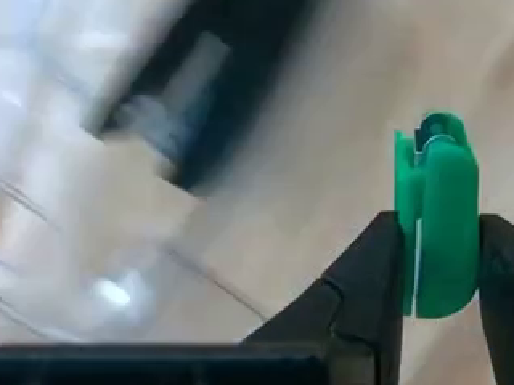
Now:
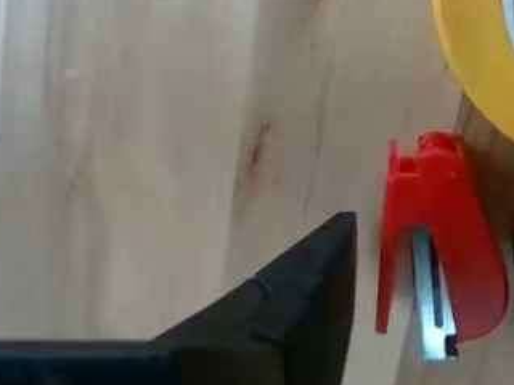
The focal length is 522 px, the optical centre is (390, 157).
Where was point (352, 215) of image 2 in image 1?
on the gripper
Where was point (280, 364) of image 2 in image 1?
on the gripper
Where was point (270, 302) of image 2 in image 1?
on the gripper
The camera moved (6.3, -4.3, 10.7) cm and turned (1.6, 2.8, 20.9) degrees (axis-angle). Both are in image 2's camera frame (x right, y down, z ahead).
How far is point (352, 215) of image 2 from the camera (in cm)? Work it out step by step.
In image 1: it moves with the camera, so can't triangulate
Depth by eye ≈ 10.3 cm
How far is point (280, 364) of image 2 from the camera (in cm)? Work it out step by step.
In image 1: it moves with the camera, so can't triangulate
Depth by eye ≈ 5.6 cm
